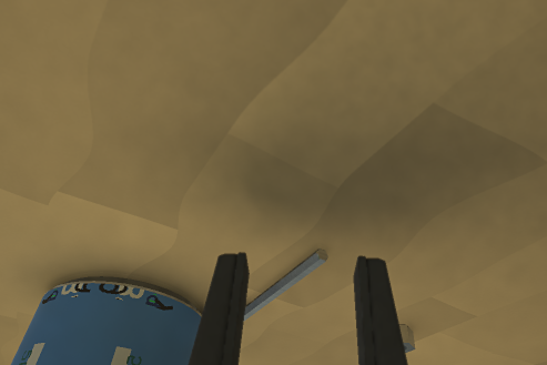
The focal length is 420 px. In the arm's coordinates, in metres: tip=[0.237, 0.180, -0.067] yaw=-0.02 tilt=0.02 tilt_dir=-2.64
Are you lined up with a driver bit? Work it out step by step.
Driver bit: pixel (286, 282)
Spot straight below the gripper: (304, 198)
Error right in the picture ≈ -0.006 m
Error up in the picture ≈ -0.049 m
Picture right, in the arm's axes = (cos(yaw), sin(yaw)) = (cos(-0.02), sin(-0.02)) = (1.000, -0.020)
Picture up, in the arm's axes = (-sin(yaw), cos(yaw)) = (0.020, 1.000)
Move = error right × picture right + error up × picture up = -0.006 × (1.000, -0.020) + (-0.049) × (0.020, 1.000) = (-0.007, -0.049) m
New position = tip + move = (0.237, 0.180) + (-0.007, -0.049) = (0.230, 0.131) m
Length of the move = √((-0.007)² + (-0.049)²) = 0.049 m
Lined up (within 0.02 m)? 0.049 ≥ 0.02, so no
